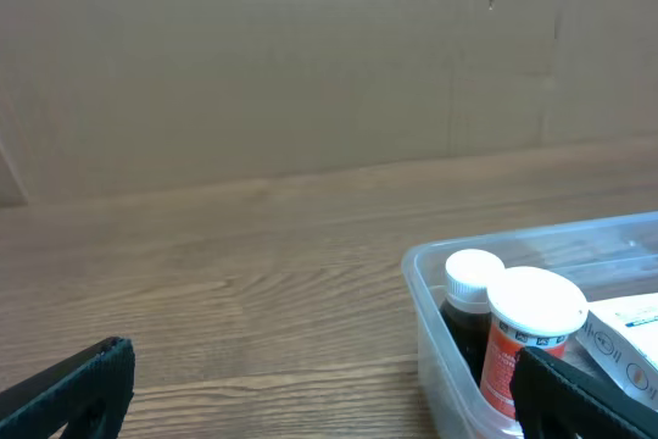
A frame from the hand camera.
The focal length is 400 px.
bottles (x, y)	(529, 320)
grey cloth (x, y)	No grey cloth in this image
